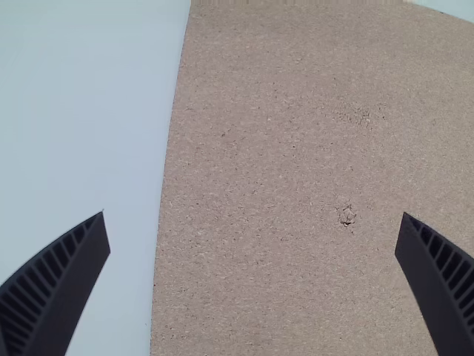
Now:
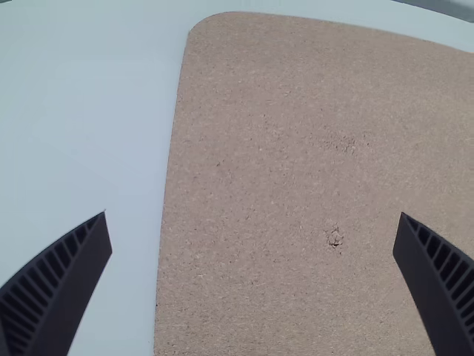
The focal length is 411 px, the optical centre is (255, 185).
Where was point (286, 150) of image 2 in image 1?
[296, 121]
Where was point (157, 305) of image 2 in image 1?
[155, 285]
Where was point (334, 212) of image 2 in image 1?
[346, 188]
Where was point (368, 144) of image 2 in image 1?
[383, 117]
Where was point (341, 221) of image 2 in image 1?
[354, 198]
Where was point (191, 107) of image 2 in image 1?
[195, 73]
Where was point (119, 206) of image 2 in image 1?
[117, 178]
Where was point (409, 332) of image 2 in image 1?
[421, 319]
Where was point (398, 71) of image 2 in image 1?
[414, 42]
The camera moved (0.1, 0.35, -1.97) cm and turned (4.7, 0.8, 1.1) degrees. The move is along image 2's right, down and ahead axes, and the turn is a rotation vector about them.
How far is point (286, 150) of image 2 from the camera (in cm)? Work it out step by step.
In image 1: (296, 121)
Lens distortion: small
With the camera's turn undone = (296, 121) rotated by (-4.7, -0.8, -1.1) degrees = (289, 155)
Shift in y = 155 - 150 = 5 px, too small to triangulate
Depth by eye ~ 29.5 cm
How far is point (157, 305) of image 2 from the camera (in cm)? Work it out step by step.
In image 1: (155, 285)
Lens distortion: too large to triangulate
Depth by eye ~ 25.8 cm
